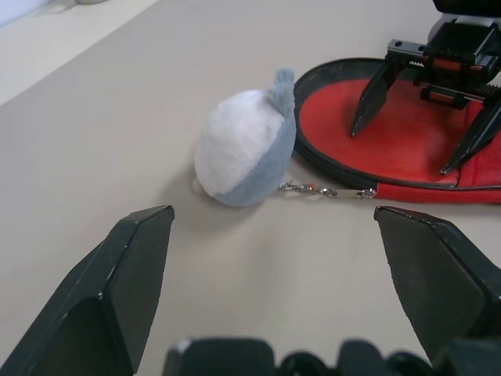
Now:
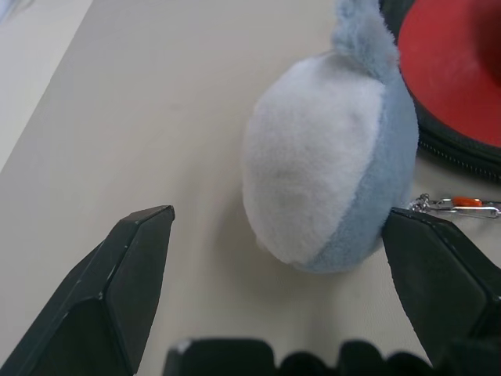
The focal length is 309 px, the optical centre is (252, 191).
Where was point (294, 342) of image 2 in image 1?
[185, 237]
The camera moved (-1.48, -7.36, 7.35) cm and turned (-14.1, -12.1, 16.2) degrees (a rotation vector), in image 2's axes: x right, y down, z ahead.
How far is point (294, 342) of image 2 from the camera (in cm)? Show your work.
In image 1: (185, 237)
Lens distortion: small
Corrected for the turn = (185, 237) rotated by (14.1, 12.1, -16.2) degrees = (255, 168)
Parallax in y = 168 − 342 = -174 px
Pixels from centre = 168 − 191 = -23 px
Depth = (focal length × move down − pixels from centre × move ahead) / parallax = (309 × (-7.36) − (-23) × 7.35) / (-174) = (-2274.24 − (-169.05)) / (-174) = -2105.19 / (-174) = 12.1 cm
